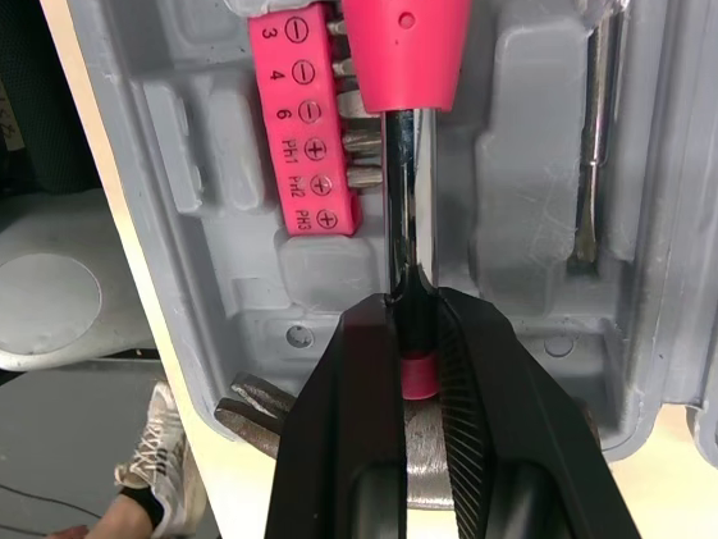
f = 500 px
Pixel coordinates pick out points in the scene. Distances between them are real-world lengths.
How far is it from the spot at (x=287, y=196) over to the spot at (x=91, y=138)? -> approx 62 mm
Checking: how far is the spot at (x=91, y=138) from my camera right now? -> I'd estimate 132 mm.
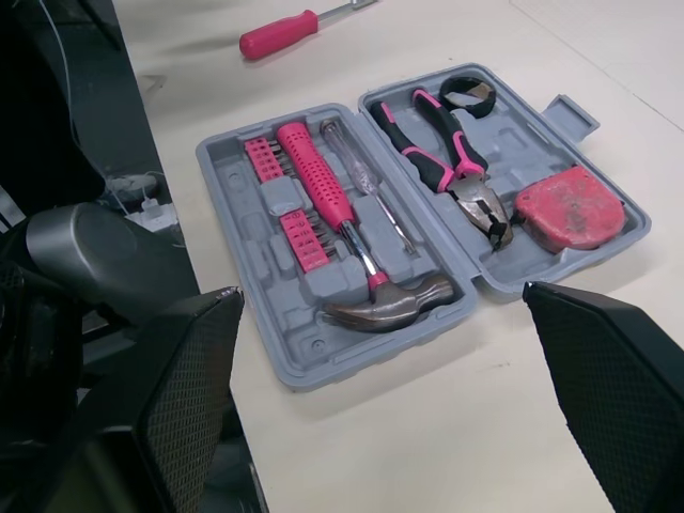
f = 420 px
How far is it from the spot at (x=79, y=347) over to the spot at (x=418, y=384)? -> approx 262 mm
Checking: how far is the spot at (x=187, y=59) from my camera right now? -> I'd estimate 406 mm.
